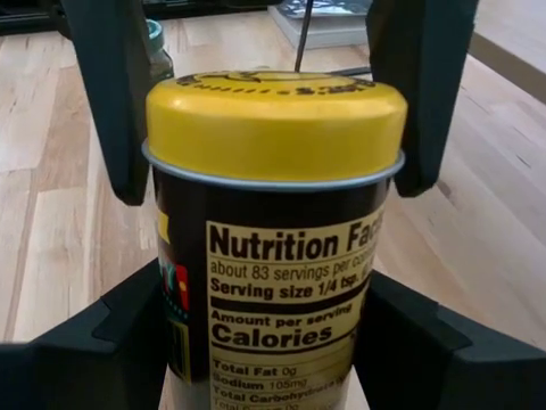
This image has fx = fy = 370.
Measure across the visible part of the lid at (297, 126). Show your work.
True span ≈ 4.2 cm
Edges: (148, 126), (403, 126)
Apparent span = 403 − 148 = 255 px
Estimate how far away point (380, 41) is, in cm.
10.3
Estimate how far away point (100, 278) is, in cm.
27.4
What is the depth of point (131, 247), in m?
0.292
